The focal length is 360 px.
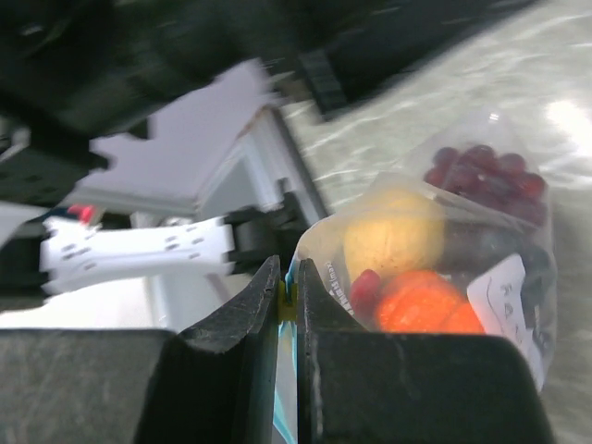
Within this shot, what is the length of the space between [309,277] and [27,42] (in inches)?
5.41

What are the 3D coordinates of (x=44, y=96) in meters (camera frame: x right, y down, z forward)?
(-0.116, -0.056, 0.162)

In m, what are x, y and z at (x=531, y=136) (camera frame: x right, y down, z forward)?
(0.231, -0.085, 0.364)

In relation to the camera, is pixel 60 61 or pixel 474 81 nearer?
pixel 60 61

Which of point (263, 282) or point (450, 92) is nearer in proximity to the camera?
point (263, 282)

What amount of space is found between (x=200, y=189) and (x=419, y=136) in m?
0.526

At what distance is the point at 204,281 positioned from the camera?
76.6 cm

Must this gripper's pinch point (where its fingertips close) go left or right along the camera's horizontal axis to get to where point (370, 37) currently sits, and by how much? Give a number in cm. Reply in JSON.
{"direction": "right", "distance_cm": 2.8}

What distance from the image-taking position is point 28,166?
0.181 m

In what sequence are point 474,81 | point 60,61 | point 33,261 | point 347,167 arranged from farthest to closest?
point 347,167
point 474,81
point 33,261
point 60,61

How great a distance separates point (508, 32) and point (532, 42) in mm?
30

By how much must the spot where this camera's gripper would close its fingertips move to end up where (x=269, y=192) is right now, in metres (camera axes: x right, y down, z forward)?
(-0.054, -0.066, 0.494)

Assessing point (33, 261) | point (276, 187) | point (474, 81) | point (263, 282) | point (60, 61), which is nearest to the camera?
point (263, 282)

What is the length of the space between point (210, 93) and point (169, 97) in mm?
489

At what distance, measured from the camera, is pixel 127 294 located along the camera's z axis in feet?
3.489

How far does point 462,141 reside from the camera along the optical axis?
0.412m

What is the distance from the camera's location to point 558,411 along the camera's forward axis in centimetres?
32.2

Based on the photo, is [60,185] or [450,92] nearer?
[60,185]

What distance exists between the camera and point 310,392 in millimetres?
30

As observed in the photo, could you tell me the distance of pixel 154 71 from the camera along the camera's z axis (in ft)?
0.508

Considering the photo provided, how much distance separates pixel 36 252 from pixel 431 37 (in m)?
0.422

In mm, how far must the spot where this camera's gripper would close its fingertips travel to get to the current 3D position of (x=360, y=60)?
81

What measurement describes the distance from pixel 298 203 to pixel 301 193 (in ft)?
0.051

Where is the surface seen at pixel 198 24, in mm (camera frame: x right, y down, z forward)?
(-41, -76, 141)

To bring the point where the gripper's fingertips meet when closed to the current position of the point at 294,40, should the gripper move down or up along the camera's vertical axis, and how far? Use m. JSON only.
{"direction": "up", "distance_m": 0.075}

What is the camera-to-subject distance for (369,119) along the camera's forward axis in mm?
513

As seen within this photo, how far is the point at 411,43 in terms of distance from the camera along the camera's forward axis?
0.405 feet
